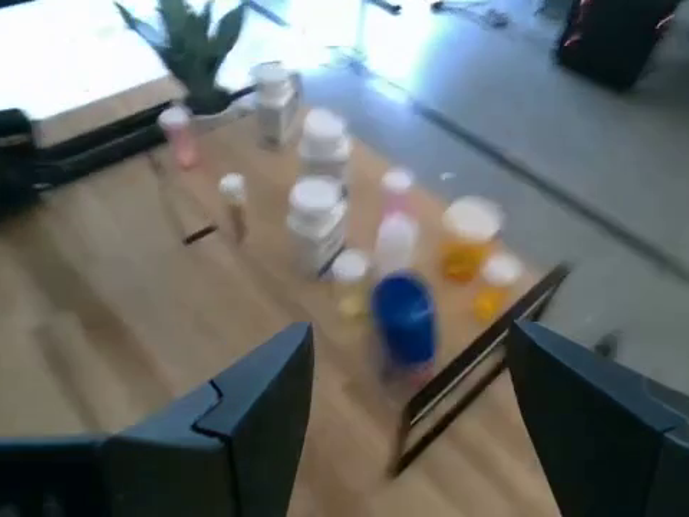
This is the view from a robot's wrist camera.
Measured from the camera, the bottles at (405, 319) is 1.0 ft away.
distance from the bottles at (405, 319) to pixel (145, 398) is roughly 1.1 ft
The camera sees pixel (668, 154) at a depth of 7.0 ft.
In the comparison between pixel (683, 28) and pixel (650, 183), the closer to the camera is pixel (650, 183).
Measured from the camera, pixel (560, 148) is 7.1 ft away.
Comparing how far pixel (145, 398) and pixel (663, 79) are from the camera, the farther is pixel (663, 79).
Pixel (592, 112) appears at a camera distance of 7.7 ft.
